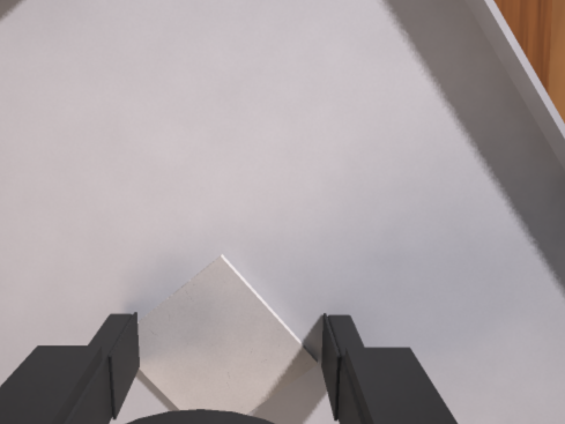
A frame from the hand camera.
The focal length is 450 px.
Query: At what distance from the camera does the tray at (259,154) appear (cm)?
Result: 15.6 centimeters
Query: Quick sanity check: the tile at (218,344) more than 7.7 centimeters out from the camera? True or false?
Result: true
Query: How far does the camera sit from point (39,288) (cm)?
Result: 16.9 centimeters
